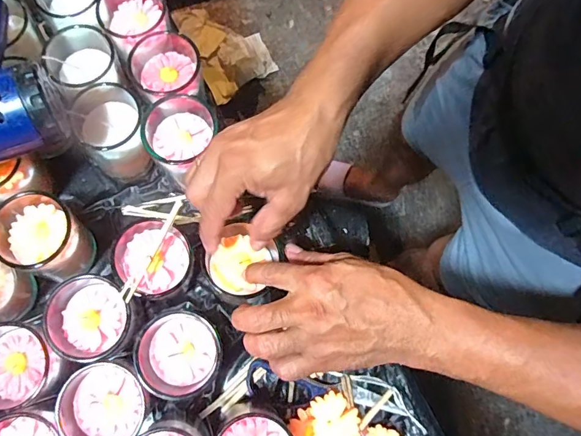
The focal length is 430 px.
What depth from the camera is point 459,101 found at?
57.5 cm

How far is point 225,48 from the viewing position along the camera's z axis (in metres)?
1.329

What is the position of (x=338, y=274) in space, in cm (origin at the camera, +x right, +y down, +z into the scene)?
(3.6, 4.4, 34.3)

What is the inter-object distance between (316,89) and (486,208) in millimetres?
328

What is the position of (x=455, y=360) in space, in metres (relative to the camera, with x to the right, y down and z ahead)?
(0.117, 0.103, 0.325)

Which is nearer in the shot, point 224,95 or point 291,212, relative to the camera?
point 291,212

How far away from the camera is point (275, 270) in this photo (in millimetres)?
365

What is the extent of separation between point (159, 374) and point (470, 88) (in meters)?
0.480

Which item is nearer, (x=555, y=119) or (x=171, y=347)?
(x=555, y=119)

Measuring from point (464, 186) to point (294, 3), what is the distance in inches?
42.65

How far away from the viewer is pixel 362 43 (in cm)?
33.5

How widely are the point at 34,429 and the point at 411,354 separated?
31.7cm

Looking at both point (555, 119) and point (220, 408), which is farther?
point (220, 408)

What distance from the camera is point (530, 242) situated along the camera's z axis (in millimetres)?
513

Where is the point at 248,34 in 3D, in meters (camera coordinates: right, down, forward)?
(-0.138, -0.579, 1.380)

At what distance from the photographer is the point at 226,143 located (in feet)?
1.064

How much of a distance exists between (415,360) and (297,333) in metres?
0.090

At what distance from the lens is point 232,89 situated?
1.292m

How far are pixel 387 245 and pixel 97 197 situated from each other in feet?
3.046

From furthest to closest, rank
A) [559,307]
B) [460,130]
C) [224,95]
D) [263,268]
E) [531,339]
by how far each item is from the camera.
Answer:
[224,95]
[460,130]
[559,307]
[263,268]
[531,339]

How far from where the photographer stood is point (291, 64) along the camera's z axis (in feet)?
4.499

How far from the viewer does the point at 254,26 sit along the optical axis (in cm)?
139.9

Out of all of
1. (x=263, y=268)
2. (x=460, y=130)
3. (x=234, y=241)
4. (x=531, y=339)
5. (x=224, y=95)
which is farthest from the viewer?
(x=224, y=95)
